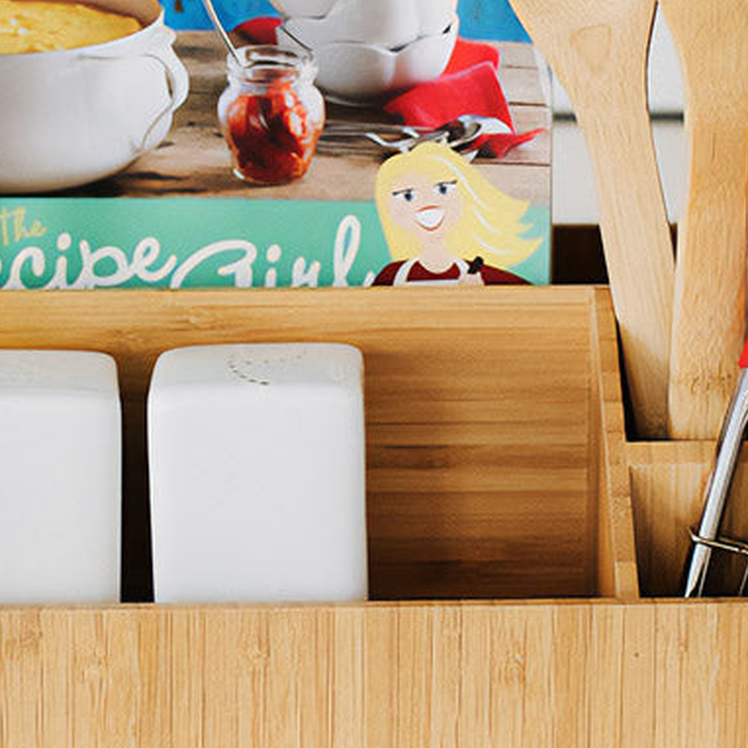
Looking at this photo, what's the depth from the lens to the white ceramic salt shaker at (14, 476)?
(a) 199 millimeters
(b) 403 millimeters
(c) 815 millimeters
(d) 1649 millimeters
c
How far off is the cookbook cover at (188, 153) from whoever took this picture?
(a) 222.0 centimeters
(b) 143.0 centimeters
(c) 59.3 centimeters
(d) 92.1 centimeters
d
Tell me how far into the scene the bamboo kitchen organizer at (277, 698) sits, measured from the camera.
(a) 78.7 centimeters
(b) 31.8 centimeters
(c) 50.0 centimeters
a
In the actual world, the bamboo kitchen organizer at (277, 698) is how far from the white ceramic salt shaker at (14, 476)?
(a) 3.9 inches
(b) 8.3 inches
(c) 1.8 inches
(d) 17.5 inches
a
